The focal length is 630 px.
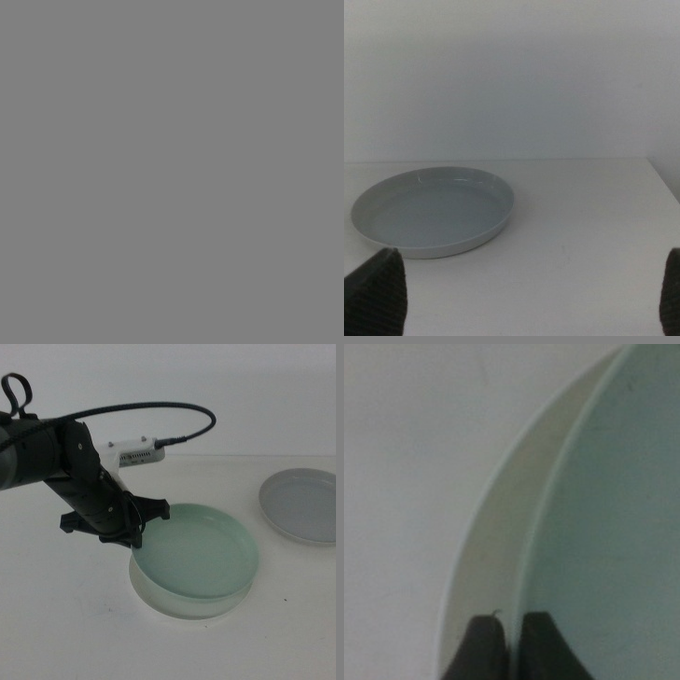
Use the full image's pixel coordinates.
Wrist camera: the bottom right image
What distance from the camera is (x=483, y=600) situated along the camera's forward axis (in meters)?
0.167

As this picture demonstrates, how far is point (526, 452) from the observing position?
0.167m

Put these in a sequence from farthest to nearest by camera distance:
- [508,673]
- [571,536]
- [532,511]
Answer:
1. [532,511]
2. [571,536]
3. [508,673]

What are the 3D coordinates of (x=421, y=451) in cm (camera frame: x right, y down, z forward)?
(-2.3, -1.5, 15.9)

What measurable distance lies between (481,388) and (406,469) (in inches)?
1.13

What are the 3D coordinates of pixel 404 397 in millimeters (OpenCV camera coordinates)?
(-27, -29, 158)

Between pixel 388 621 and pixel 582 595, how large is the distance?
49 millimetres

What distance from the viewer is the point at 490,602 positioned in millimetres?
168

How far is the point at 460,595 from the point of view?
0.540 ft

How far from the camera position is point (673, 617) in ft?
0.515

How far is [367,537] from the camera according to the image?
0.514 feet

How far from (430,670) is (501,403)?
0.235 feet

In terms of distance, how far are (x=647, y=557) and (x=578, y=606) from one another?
0.021m

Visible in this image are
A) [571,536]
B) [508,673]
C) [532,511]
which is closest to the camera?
[508,673]

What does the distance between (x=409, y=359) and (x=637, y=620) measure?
0.280ft

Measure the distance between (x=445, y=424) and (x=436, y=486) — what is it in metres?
0.016

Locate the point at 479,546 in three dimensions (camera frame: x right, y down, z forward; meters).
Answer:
(-0.009, 0.009, 0.165)

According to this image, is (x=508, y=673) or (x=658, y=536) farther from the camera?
(x=658, y=536)

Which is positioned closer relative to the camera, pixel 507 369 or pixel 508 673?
pixel 508 673

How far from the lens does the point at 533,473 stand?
6.63 inches

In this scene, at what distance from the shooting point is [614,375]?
0.531 feet

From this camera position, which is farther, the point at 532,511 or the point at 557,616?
the point at 532,511

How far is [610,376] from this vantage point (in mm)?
164
